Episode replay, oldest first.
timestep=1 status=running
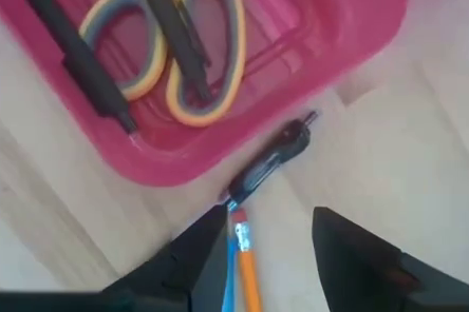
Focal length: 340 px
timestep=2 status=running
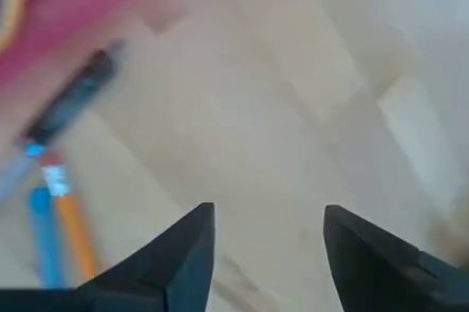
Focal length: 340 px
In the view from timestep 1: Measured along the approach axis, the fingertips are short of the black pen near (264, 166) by six centimetres.
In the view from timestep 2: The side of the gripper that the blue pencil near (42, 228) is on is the left.
